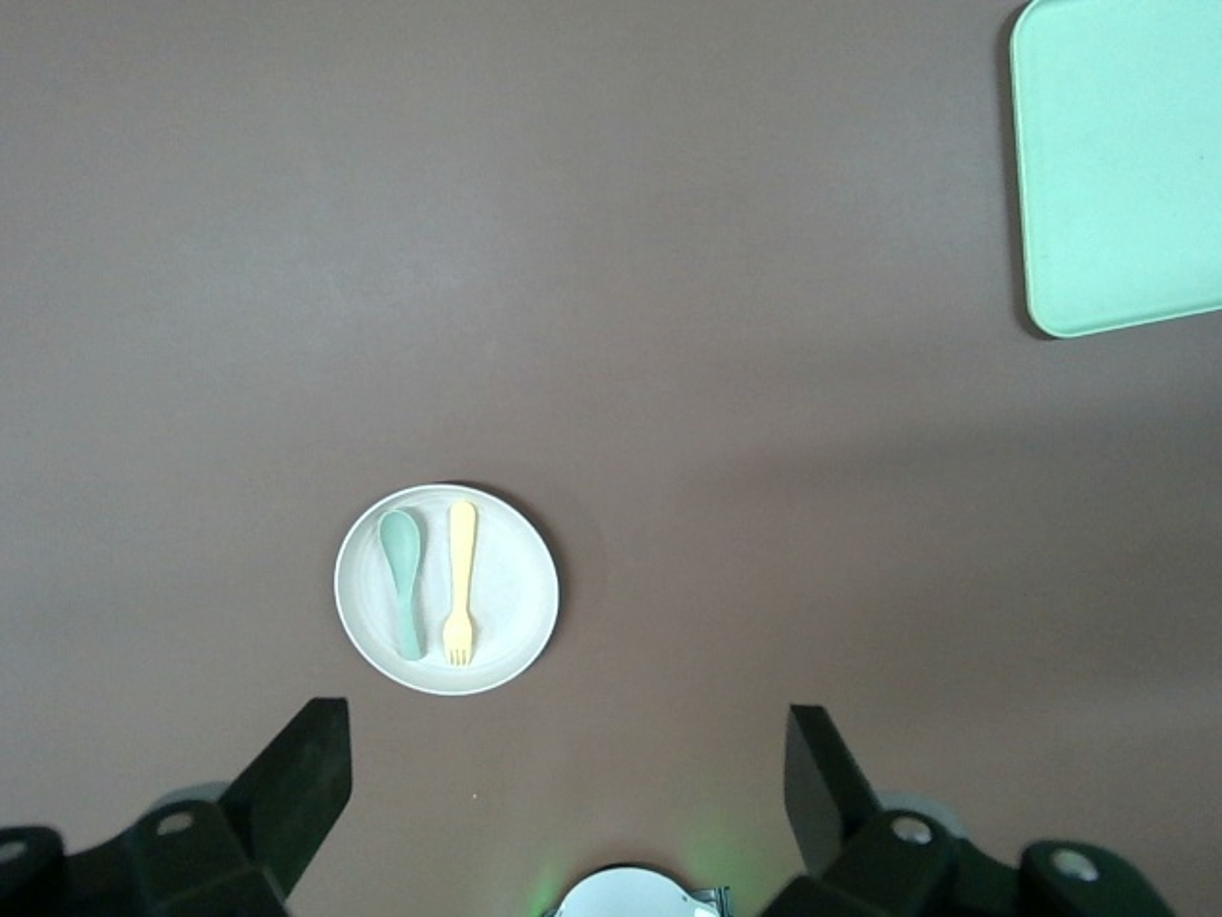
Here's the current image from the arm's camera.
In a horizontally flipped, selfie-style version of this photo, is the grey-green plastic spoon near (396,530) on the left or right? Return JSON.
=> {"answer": "right"}
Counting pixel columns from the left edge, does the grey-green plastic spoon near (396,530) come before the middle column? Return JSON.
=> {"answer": "yes"}
